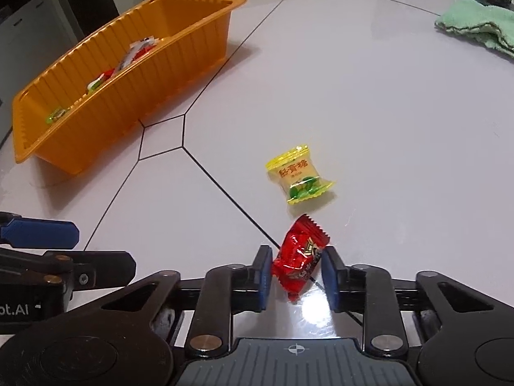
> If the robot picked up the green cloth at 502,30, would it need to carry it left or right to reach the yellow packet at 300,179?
left
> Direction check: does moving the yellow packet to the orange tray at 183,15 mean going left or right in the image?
left
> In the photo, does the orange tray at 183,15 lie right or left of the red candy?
left
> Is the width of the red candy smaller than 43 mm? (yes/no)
yes
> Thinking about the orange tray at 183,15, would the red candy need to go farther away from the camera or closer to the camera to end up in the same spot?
farther
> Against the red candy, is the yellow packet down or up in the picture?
up
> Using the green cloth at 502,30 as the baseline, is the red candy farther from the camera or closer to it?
closer
